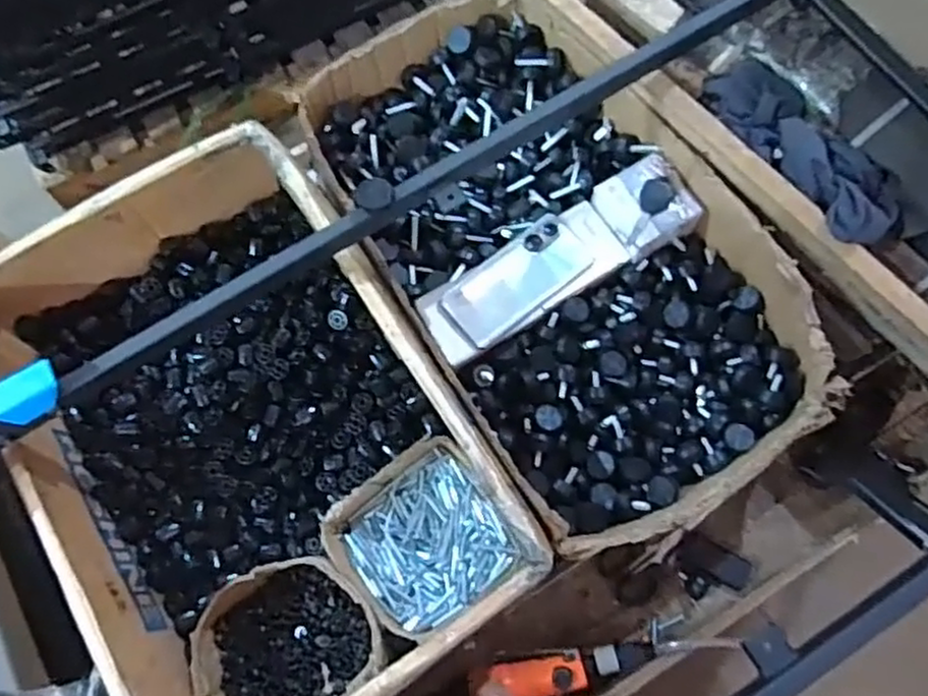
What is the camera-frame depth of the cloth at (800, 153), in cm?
68.9
